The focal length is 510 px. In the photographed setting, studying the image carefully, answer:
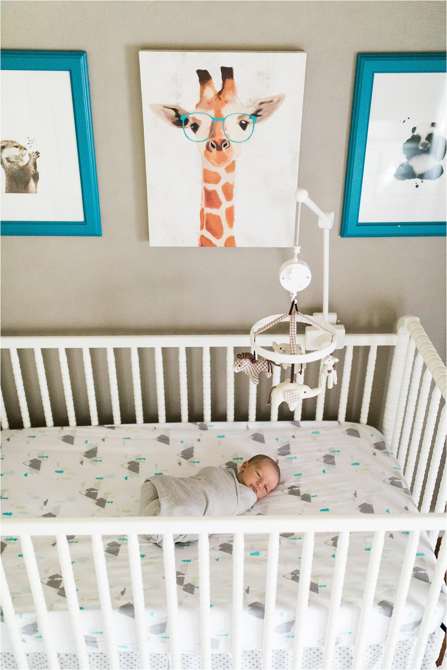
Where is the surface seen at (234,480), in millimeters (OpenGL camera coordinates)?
(34, -440, -1526)

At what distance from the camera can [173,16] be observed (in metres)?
1.48

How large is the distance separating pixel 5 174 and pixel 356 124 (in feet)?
3.69

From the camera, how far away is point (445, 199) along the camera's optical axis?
1679mm

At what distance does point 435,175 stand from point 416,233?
0.63 ft

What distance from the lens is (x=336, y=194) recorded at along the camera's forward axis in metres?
1.68

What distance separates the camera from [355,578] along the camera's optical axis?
129cm

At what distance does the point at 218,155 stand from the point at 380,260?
2.19 ft

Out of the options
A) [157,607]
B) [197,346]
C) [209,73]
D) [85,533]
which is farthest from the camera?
[197,346]

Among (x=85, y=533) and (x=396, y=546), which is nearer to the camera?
(x=85, y=533)

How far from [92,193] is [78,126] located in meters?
0.20

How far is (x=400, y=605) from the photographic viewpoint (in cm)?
116

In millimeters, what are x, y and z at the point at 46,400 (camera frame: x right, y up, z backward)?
(-655, -243, -1874)

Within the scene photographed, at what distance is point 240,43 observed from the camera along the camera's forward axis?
1.50 metres

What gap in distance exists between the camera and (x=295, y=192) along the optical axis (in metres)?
1.20

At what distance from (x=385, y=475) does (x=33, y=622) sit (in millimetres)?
1090

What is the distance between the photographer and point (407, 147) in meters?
1.60

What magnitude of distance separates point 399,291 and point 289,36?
35.5 inches

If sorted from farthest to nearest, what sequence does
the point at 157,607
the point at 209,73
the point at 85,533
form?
1. the point at 209,73
2. the point at 157,607
3. the point at 85,533

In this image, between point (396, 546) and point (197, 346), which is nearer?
point (396, 546)

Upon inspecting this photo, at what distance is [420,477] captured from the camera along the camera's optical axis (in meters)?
1.63

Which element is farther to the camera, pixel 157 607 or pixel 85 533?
pixel 157 607

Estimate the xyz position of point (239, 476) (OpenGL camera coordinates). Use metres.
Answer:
(0.05, -0.45, -1.59)
